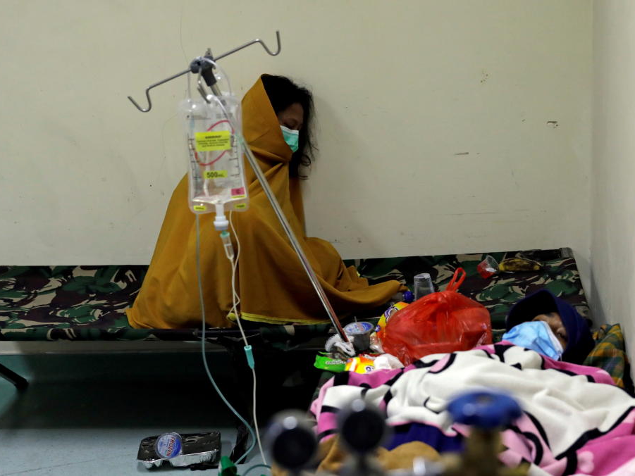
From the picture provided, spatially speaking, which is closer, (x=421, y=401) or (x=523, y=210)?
(x=421, y=401)

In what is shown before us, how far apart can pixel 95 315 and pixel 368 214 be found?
3.86 feet

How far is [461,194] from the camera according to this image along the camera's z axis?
280cm

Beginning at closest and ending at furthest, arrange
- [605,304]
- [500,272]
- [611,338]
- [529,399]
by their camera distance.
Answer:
[529,399]
[611,338]
[605,304]
[500,272]

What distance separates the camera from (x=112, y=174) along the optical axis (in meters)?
2.92

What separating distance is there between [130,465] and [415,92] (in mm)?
1756

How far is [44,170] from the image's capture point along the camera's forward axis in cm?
294

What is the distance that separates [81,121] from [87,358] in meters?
1.03

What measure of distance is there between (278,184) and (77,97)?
0.98 m

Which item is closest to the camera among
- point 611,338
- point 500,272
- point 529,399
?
point 529,399

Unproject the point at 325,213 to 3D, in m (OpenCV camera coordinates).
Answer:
(0.03, -0.10, 2.88)

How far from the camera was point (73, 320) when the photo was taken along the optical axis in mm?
2502

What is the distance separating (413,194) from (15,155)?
175 centimetres

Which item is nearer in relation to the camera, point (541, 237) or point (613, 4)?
point (613, 4)

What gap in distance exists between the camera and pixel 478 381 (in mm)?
1437

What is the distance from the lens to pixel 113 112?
9.31 ft

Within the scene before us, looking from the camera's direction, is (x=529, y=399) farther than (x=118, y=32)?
No

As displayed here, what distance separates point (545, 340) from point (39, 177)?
225 centimetres

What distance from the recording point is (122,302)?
2686 millimetres

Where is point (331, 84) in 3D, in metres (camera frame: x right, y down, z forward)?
(0.06, -0.63, 2.71)

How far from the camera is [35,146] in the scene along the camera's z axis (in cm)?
292

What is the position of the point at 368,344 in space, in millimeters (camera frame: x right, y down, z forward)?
(156, 329, 2060)

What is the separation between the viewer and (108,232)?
300 centimetres
